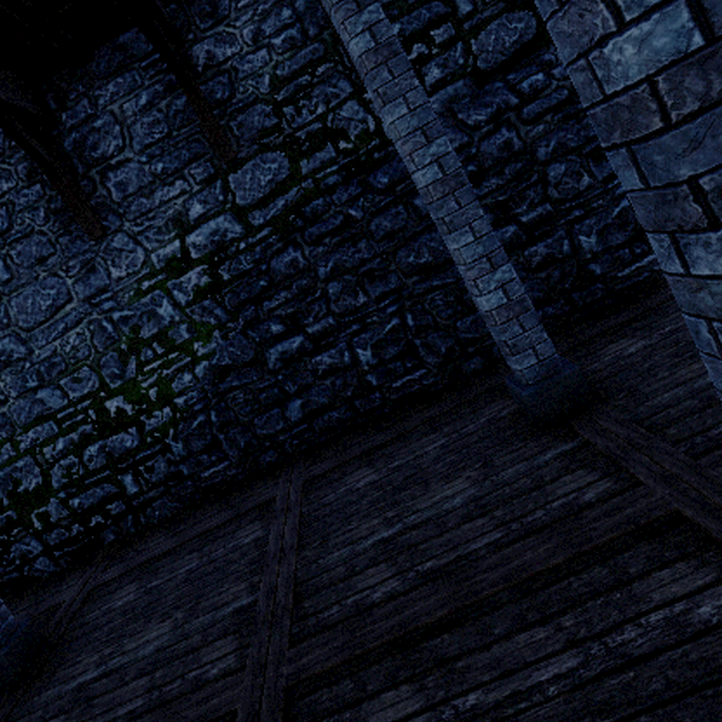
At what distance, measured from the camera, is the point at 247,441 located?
768 centimetres

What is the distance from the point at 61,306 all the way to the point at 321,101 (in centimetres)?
450

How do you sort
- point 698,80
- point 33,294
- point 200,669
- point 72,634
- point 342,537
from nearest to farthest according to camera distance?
point 698,80
point 200,669
point 342,537
point 72,634
point 33,294

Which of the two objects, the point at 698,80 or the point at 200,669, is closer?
the point at 698,80

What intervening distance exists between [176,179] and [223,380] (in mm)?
2812

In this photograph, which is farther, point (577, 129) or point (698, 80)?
point (577, 129)

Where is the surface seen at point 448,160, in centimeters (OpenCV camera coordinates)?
(72, -171, 471)

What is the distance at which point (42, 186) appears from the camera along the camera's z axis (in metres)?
6.86

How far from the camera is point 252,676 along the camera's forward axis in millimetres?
3966

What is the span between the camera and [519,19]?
687cm

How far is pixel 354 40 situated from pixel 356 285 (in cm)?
323

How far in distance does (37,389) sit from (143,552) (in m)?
2.75

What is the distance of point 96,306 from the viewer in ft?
23.8

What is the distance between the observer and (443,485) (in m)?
5.17

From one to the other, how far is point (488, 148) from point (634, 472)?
4.32m

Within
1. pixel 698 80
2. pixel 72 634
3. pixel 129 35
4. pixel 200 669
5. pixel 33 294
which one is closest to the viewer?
pixel 698 80

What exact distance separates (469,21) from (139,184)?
185 inches

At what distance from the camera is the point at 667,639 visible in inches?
116

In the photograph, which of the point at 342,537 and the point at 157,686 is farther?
the point at 342,537

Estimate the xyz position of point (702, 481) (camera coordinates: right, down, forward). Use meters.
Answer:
(2.02, 0.71, 3.72)

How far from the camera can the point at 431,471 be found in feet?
18.1

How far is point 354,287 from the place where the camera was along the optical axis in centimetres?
721

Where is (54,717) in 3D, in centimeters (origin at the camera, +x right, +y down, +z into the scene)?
(-261, 300, 467)
